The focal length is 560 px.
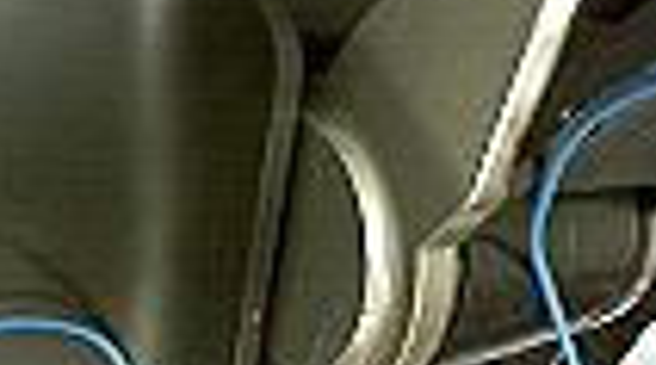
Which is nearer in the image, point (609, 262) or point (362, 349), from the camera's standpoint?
point (362, 349)

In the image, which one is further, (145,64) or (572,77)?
(145,64)

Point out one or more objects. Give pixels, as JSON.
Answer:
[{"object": "blue cable", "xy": [541, 219]}]

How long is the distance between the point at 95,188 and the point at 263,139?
64 millimetres

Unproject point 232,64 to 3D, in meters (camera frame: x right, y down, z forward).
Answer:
(-0.033, -0.041, 0.191)

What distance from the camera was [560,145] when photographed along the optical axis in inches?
5.98

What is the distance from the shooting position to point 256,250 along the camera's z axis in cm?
19.8

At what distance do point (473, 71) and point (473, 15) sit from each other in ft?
0.053

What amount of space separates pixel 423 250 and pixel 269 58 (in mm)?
80

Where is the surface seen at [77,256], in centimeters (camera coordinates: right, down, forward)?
(-9.1, 2.7, 19.3)

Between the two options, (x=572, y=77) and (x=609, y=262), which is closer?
(x=572, y=77)

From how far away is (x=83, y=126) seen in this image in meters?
0.187

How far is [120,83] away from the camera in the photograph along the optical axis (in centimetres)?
19.2

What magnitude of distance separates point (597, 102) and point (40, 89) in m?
0.166

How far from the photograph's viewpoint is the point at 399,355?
17.5cm

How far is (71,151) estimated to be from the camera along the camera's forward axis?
18.6 cm

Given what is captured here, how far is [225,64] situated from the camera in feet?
0.632

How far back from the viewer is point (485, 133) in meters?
0.155
